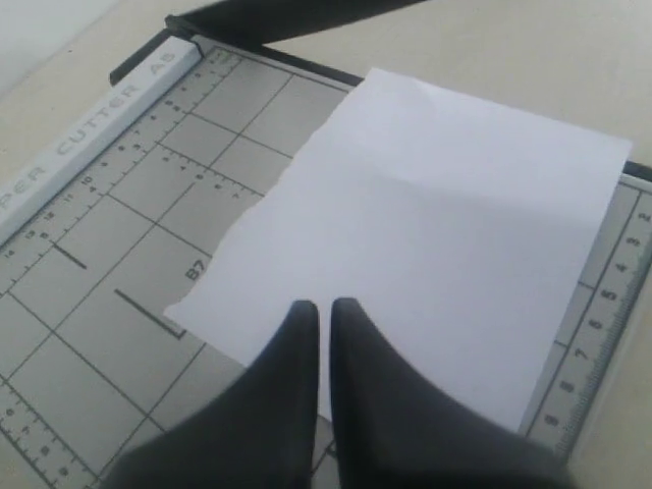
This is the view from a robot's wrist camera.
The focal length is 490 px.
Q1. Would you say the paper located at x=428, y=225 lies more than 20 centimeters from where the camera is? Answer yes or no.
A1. No.

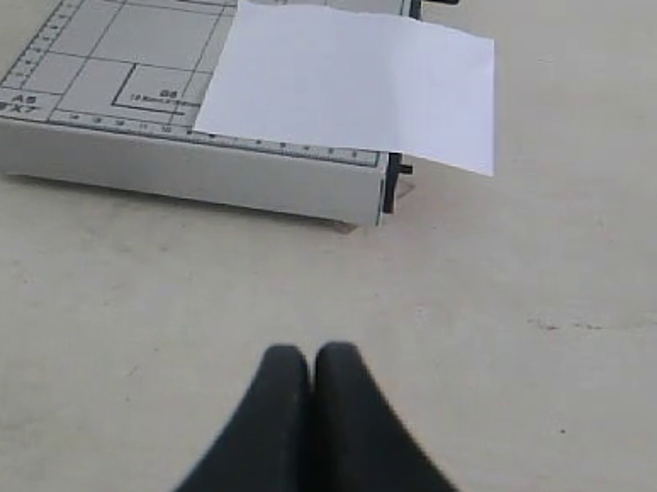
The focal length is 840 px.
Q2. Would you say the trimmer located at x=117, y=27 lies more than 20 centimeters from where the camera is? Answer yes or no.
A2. Yes.

